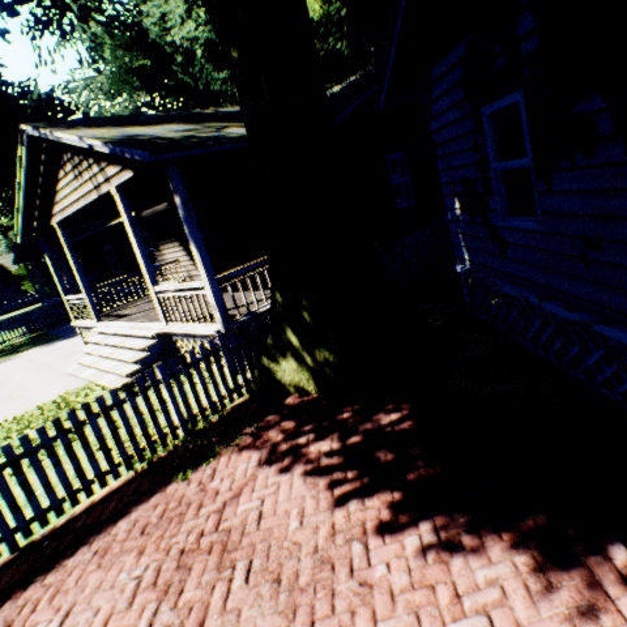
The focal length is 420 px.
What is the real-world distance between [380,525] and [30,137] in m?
12.0

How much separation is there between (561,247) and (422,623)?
3987 mm

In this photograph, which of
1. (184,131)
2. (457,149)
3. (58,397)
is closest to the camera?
(457,149)

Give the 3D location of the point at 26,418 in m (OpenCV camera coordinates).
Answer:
(-6.69, 2.44, 9.42)

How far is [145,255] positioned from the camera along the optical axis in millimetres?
9662

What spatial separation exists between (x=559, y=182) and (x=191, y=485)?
221 inches

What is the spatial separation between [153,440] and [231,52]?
5712mm

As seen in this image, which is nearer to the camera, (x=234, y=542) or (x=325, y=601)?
(x=325, y=601)

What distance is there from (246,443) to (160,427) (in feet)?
4.62

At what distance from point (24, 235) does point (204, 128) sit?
9.49 meters

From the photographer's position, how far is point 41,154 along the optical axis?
11183 mm

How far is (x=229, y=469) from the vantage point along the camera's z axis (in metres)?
5.53

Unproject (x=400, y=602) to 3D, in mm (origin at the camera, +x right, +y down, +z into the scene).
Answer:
(649, 2207, 3294)

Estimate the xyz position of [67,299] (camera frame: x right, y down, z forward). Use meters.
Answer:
(-9.22, -0.52, 15.07)

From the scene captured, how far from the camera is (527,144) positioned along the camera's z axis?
4886 mm

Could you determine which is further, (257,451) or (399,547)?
(257,451)

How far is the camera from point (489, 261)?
685cm

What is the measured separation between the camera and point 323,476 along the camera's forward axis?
493 cm

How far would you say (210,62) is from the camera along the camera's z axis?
3901 centimetres

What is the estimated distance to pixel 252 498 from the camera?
4.87 metres

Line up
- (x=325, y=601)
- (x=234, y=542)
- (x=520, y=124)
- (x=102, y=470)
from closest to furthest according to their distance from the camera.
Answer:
(x=325, y=601) < (x=234, y=542) < (x=102, y=470) < (x=520, y=124)

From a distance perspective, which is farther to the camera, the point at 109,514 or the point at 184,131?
the point at 184,131

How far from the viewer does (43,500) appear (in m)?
5.96
